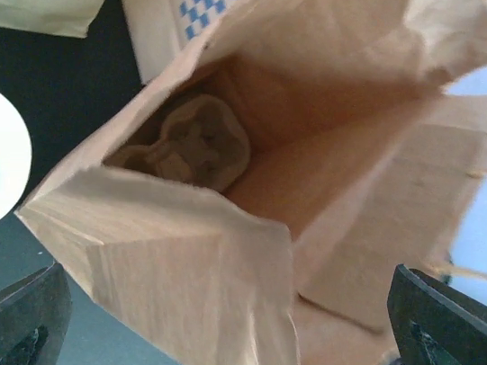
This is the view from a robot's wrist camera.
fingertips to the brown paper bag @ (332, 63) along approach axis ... 24.7 centimeters
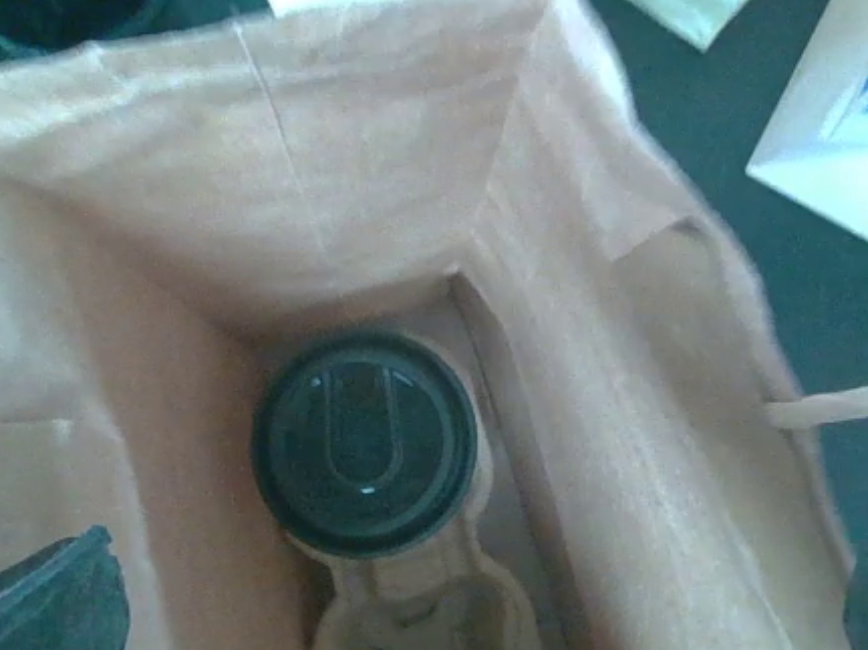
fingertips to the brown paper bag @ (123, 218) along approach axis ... 11.8 centimeters
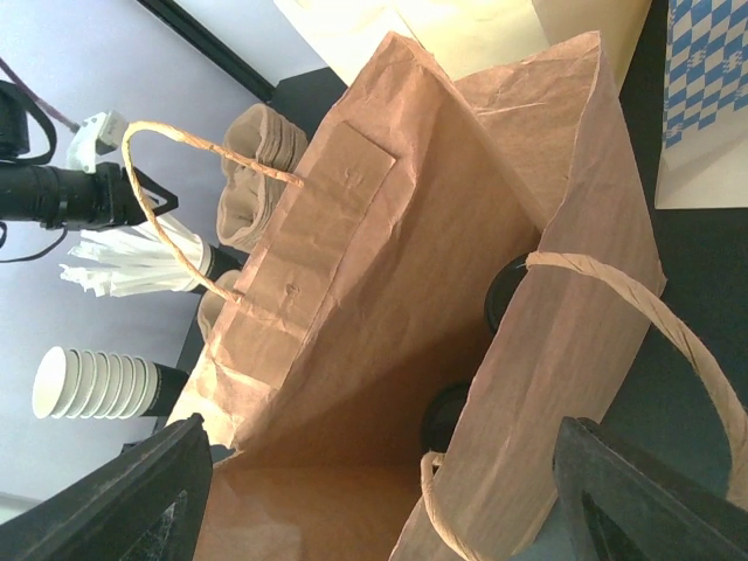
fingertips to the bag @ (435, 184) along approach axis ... 22.7 centimeters
